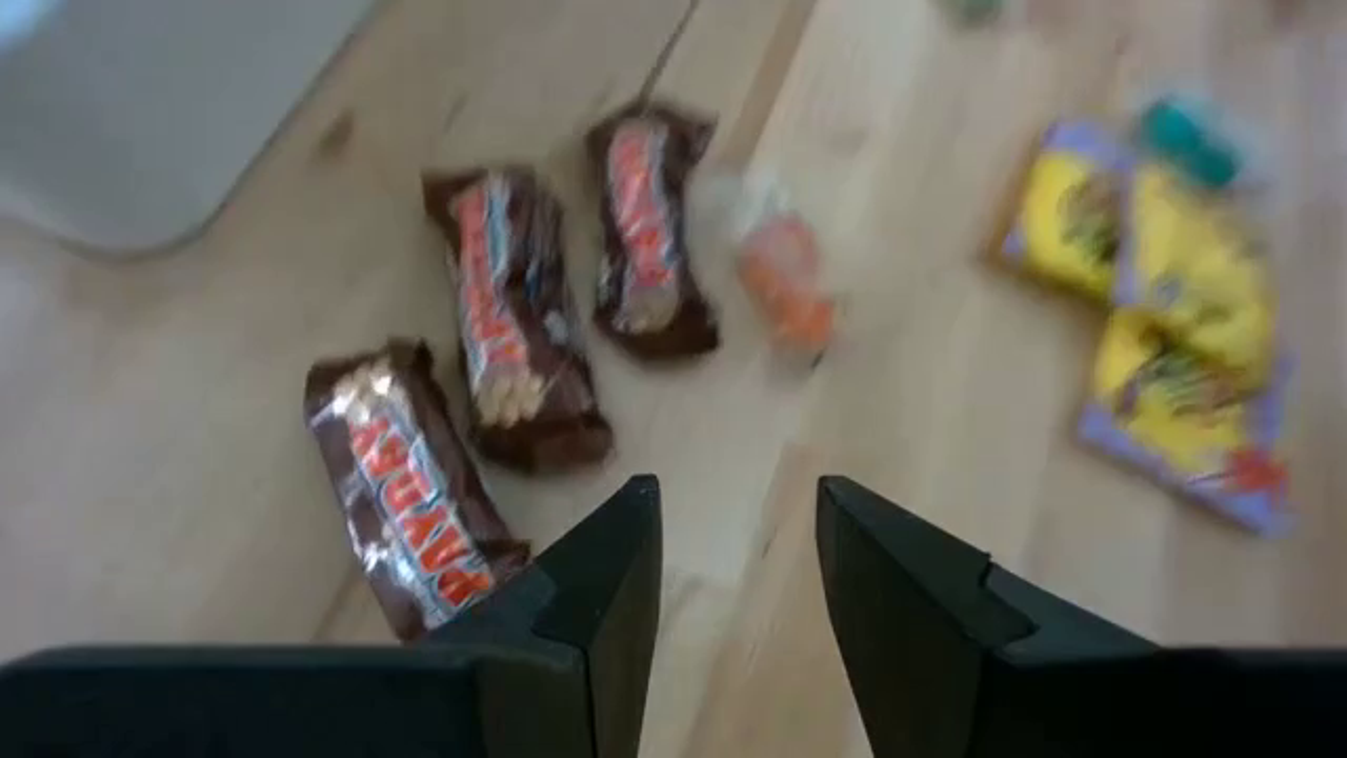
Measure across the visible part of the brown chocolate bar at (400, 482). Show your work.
Actual size ~ 3.2 cm
Opposite edges: (345, 511), (463, 451)
Apparent size = sqrt((463 - 345)**2 + (511 - 451)**2) = 132 px
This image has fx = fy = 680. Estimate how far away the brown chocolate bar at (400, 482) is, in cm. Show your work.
Depth = focal length * actual size / apparent size = 680 * 3.2 / 132 = 16.5 cm
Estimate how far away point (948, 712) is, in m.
0.065
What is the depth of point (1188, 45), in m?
0.313
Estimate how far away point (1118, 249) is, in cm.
24.3
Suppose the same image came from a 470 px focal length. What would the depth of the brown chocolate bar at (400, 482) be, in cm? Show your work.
Depth = focal length * actual size / apparent size = 470 * 3.2 / 132 = 11.4 cm
